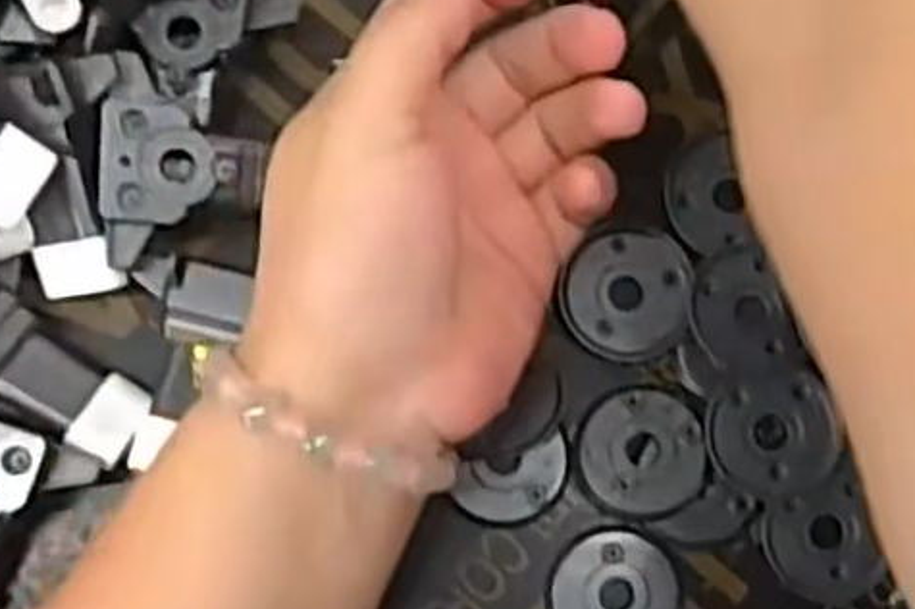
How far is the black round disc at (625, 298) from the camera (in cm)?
38.1
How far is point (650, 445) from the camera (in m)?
0.371
